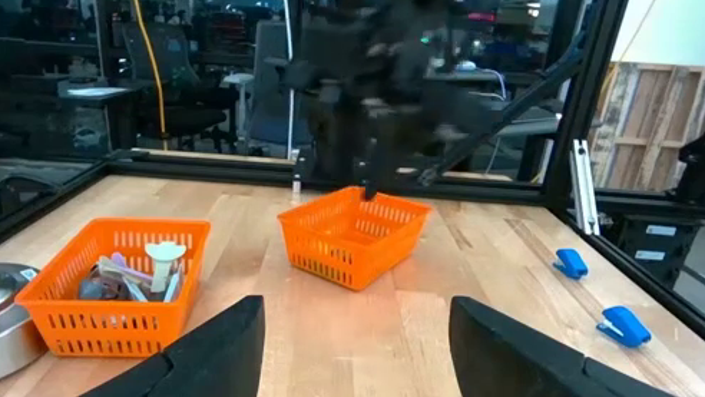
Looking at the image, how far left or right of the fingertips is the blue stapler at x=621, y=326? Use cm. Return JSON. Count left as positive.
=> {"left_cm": -26.8}
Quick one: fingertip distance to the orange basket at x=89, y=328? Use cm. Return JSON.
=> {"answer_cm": 28.3}
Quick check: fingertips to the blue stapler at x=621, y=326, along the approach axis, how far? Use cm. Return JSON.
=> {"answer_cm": 26.8}
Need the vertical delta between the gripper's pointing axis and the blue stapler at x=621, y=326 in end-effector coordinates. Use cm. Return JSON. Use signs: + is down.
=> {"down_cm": 16.4}
